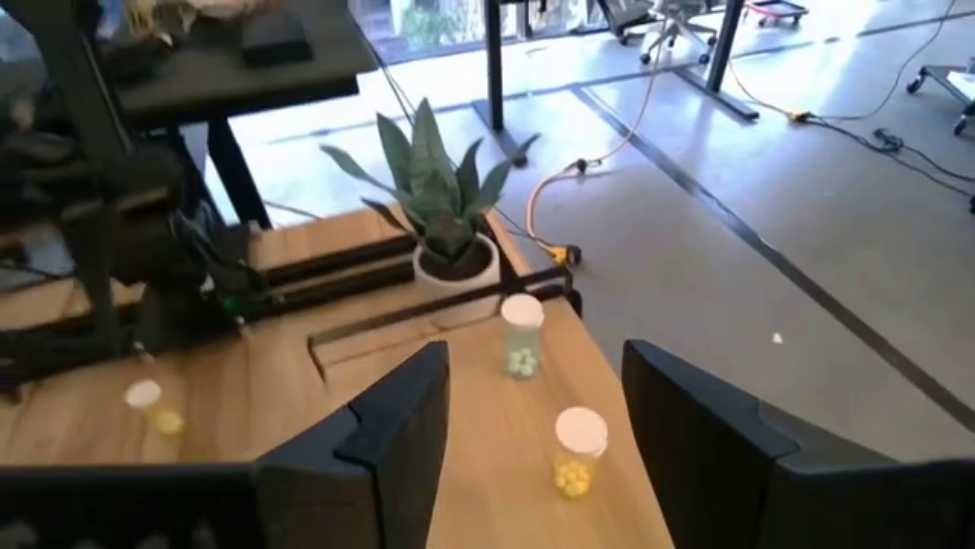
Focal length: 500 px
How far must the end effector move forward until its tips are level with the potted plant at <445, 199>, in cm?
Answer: 40.3
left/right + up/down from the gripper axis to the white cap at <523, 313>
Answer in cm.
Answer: right 0.5, down 7.8
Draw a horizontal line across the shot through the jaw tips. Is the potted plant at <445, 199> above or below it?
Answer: above
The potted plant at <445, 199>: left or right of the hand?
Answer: left
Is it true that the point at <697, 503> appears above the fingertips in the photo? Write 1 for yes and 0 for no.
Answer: 0
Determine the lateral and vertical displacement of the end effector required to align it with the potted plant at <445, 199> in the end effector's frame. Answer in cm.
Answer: left 6.5, down 4.9
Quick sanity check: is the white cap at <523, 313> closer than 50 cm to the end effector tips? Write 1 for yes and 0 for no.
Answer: 1
